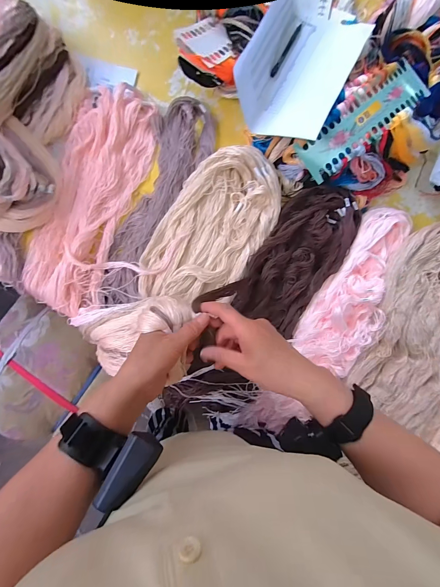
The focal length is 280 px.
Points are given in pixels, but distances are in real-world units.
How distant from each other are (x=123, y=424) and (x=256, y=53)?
22.08 inches

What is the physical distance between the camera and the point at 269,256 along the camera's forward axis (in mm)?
510

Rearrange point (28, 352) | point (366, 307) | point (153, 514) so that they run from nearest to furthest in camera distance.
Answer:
point (153, 514) → point (366, 307) → point (28, 352)

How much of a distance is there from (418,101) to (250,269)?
0.407 meters

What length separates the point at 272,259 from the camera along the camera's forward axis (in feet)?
1.679

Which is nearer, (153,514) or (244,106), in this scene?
(153,514)

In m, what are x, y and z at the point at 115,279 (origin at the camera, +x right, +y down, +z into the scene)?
(-0.179, -0.023, 0.483)

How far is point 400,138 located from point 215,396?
550 mm

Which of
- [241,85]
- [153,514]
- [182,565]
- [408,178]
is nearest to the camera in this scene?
[182,565]

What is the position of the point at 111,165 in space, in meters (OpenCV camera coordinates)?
(-0.192, -0.228, 0.500)

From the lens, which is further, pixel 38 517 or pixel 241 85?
pixel 241 85

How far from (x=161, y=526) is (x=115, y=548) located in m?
0.028

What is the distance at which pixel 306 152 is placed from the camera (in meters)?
0.484

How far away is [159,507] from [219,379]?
0.953 feet

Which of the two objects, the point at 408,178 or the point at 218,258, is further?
the point at 408,178

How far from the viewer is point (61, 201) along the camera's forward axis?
491 millimetres

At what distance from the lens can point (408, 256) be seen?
1.749ft

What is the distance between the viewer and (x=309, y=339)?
0.510 meters

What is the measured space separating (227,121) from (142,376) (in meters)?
0.490

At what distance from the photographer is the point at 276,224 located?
526 mm

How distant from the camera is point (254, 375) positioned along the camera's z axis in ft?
1.055

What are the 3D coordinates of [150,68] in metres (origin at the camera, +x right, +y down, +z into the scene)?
(-0.131, -0.427, 0.532)

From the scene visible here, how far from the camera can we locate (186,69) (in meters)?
0.475
